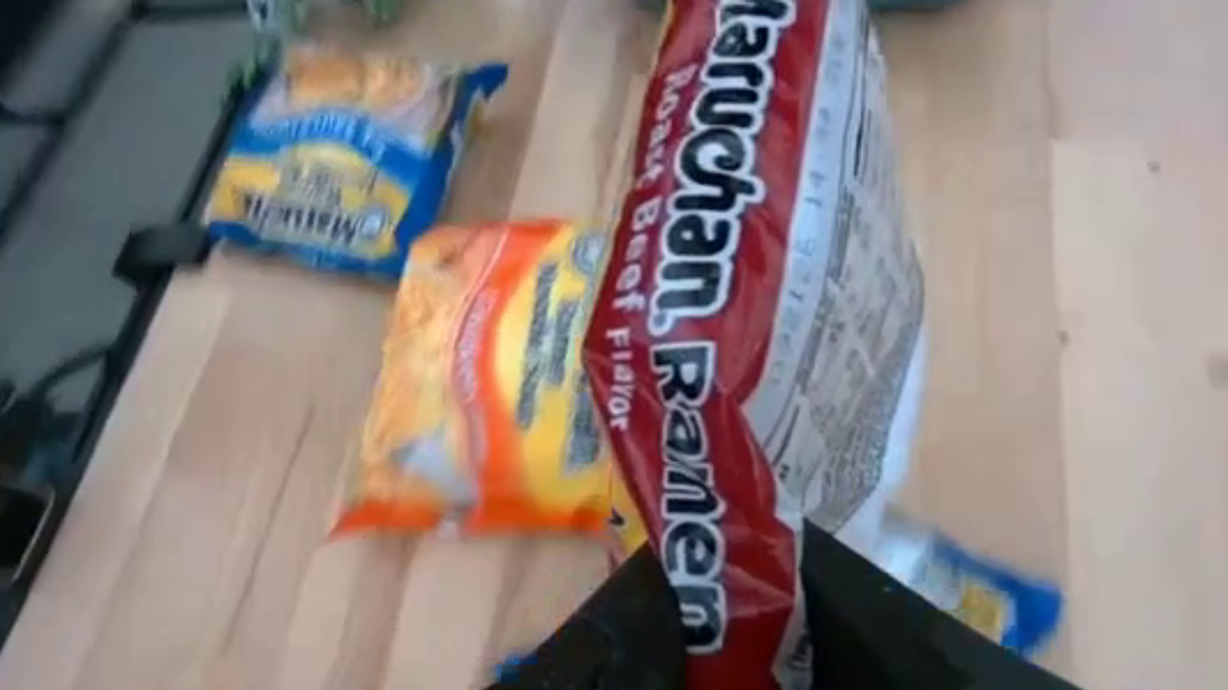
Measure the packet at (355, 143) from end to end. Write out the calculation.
Actual size ≈ 10.9 cm
Edges: (318, 266), (382, 56)
Apparent size = √((382 − 318)² + (266 − 56)²) = 220 px
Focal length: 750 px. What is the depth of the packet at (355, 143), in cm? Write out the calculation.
Distance from the camera = focal length × actual size ÷ apparent size = 750 × 10.9 ÷ 220 = 37.2 cm
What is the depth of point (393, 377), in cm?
28.7
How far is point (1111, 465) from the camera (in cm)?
24.7
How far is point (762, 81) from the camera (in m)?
0.093
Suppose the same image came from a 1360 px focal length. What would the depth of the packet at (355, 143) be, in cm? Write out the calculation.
Distance from the camera = focal length × actual size ÷ apparent size = 1360 × 10.9 ÷ 220 = 67.4 cm
